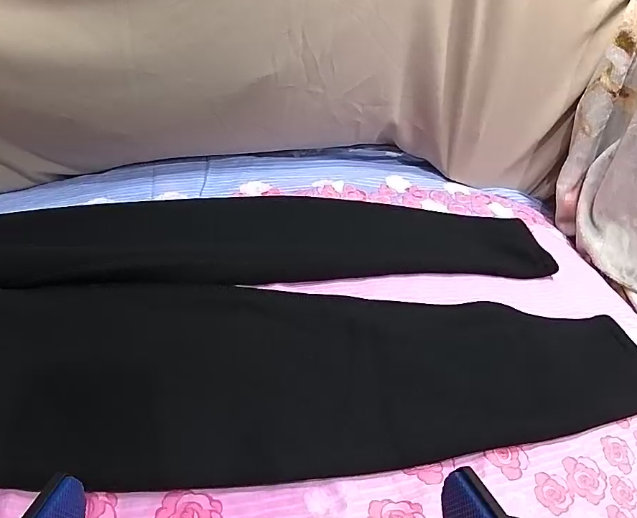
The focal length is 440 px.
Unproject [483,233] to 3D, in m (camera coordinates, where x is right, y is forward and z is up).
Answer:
(0.189, 0.489, 0.036)

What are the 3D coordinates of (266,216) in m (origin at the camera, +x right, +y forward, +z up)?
(-0.049, 0.431, 0.042)

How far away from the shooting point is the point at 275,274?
1.213 ft

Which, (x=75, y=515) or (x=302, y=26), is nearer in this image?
(x=75, y=515)

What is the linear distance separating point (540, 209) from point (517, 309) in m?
0.31

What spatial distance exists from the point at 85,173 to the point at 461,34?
525 mm

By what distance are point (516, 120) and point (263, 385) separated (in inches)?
20.95

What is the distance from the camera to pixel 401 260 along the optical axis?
0.41 metres

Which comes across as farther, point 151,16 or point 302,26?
point 302,26

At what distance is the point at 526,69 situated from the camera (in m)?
0.53

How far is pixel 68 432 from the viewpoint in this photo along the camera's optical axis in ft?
0.68

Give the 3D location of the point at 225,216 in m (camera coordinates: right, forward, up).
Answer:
(-0.087, 0.416, 0.042)

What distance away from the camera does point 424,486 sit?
0.714 ft

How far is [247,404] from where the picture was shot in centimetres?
24.8

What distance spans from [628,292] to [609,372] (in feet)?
0.78

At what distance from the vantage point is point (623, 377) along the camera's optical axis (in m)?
0.32

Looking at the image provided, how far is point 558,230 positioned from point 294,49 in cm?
42.6

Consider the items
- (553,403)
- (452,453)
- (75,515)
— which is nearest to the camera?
(75,515)

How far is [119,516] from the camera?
0.585ft

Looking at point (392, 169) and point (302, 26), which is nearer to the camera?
point (302, 26)

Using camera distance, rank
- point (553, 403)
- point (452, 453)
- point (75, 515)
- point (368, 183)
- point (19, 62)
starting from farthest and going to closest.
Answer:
1. point (368, 183)
2. point (19, 62)
3. point (553, 403)
4. point (452, 453)
5. point (75, 515)

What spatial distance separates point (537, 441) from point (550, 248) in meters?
0.34

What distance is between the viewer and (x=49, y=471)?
0.18 m
